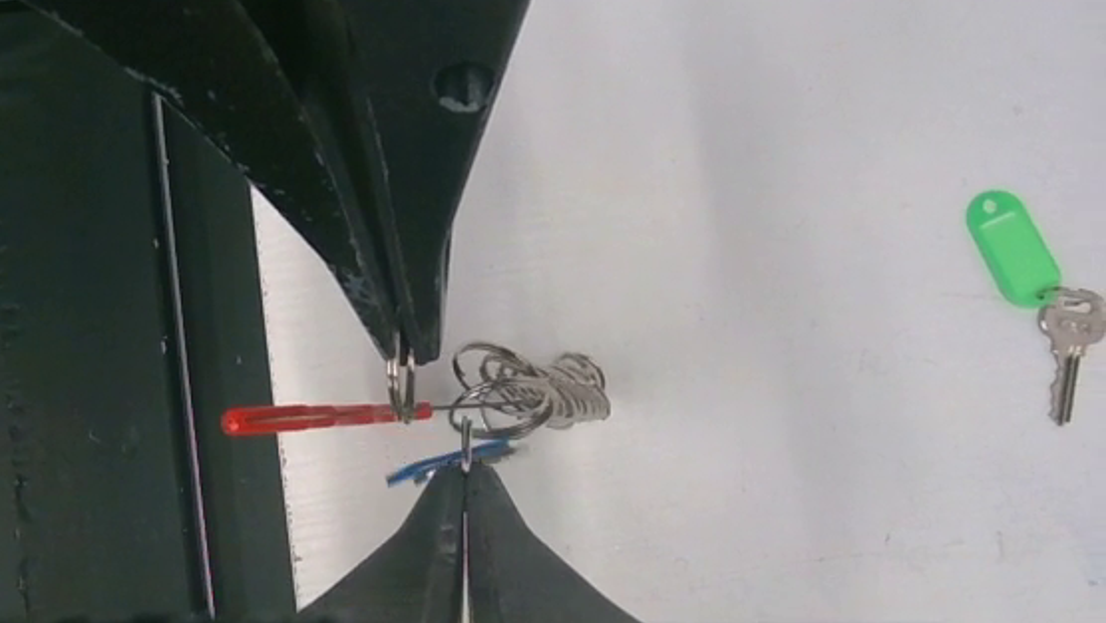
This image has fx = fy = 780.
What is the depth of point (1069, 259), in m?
0.30
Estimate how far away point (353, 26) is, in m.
0.08
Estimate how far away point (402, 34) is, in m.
0.08
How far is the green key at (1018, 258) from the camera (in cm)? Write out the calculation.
Real size: about 4.8 cm
Edge pixels: (981, 193), (1043, 303)
Size in the image = sqrt((1043 - 981)^2 + (303 - 193)^2) = 126 px
Depth = focal length * real size / size in the image = 780 * 4.8 / 126 = 29.7 cm
